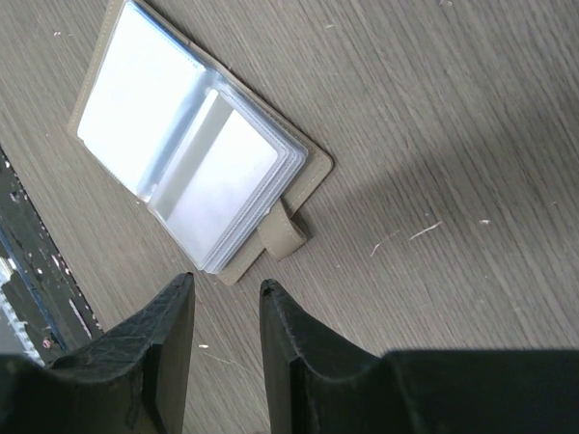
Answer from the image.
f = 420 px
Would lining up on the card holder @ (x=194, y=144) mean heading right? True or false?
false

If I'm looking through this camera, how far away is the card holder @ (x=194, y=144)?
About 23.4 centimetres.

